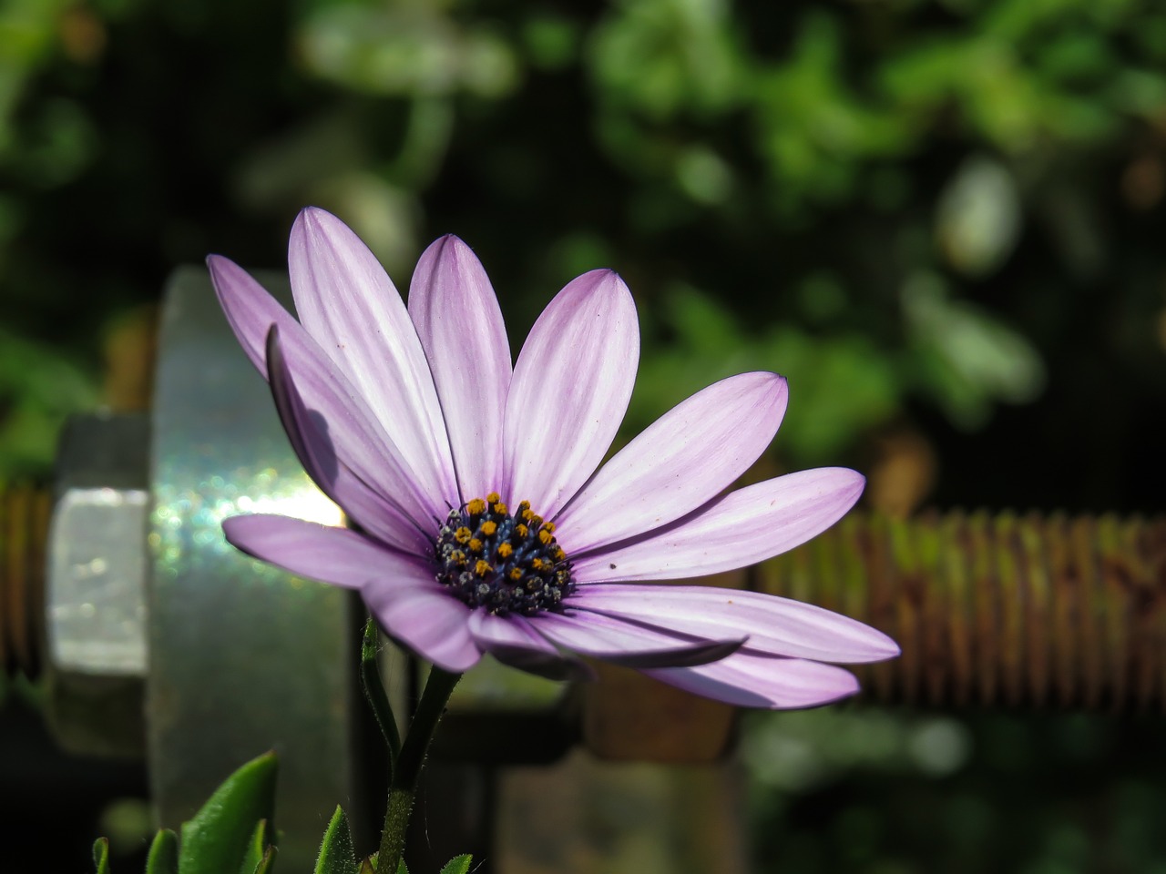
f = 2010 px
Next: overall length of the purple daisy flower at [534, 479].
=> 2.5 inches
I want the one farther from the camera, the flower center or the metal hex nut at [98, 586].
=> The metal hex nut
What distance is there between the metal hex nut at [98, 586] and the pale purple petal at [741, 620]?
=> 3.0 inches
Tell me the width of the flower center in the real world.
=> 0.5 inches
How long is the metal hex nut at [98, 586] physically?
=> 1.3 inches
